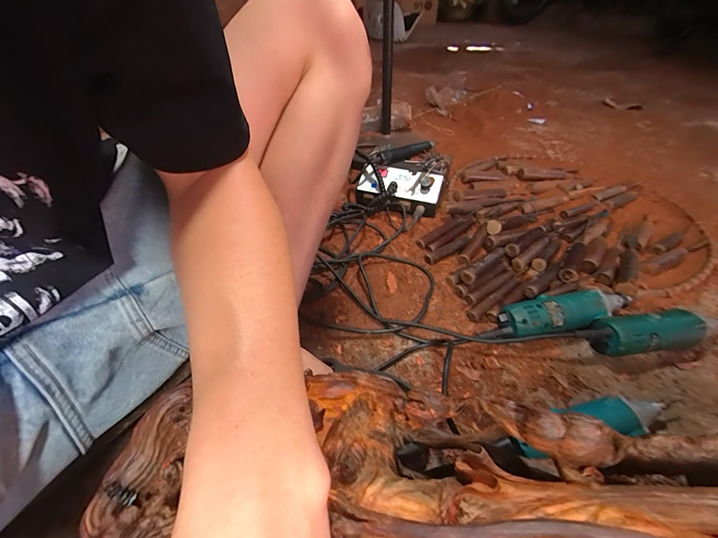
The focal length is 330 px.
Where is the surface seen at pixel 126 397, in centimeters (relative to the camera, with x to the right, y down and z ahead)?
(-21.6, 11.9, 30.8)

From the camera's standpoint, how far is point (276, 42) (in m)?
0.304

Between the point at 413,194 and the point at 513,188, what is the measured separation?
10.16 inches

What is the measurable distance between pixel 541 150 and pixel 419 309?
742 millimetres

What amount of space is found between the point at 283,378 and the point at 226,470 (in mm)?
41

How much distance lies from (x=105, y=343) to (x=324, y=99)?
0.946 ft

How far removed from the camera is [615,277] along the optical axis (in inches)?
21.63

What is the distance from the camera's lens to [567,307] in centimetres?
47.8

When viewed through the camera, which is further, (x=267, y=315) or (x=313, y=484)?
(x=267, y=315)

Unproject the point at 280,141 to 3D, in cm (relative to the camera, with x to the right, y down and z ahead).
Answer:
(-7.5, -12.2, 31.8)

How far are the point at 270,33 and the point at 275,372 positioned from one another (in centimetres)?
30.6

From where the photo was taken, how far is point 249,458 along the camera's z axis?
122 mm

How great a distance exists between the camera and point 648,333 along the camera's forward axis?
43.7cm

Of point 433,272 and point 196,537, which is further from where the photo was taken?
point 433,272

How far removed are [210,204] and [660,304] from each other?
68.7 centimetres

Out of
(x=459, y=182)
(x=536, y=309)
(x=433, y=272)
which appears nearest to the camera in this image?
(x=536, y=309)

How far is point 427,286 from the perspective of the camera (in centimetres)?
56.3

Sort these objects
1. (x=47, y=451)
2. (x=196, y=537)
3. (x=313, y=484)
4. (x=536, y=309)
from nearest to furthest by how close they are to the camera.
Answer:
(x=196, y=537)
(x=313, y=484)
(x=47, y=451)
(x=536, y=309)

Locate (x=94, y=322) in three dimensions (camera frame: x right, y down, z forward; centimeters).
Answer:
(-21.1, 4.3, 26.5)

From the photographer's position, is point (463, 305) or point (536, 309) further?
point (463, 305)

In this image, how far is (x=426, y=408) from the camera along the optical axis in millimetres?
224

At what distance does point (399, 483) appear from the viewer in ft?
0.686

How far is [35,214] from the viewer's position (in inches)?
7.30
